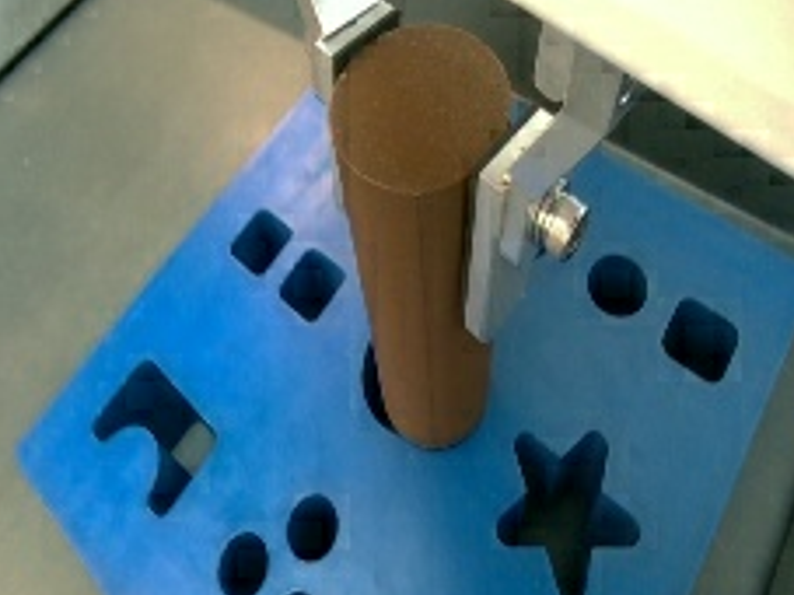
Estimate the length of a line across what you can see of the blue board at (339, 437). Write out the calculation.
True size ≈ 23.9 cm
Opposite edges: (105, 342), (694, 583)
Apparent size = √((694 - 105)² + (583 - 342)²) = 636 px
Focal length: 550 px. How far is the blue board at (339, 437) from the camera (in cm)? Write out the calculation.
Distance from the camera = focal length × true size / apparent size = 550 × 23.9 / 636 = 20.7 cm
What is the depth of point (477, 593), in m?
0.179
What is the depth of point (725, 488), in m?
0.181
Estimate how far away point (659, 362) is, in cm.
20.1
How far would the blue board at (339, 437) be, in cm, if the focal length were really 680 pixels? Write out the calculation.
Distance from the camera = focal length × true size / apparent size = 680 × 23.9 / 636 = 25.6 cm
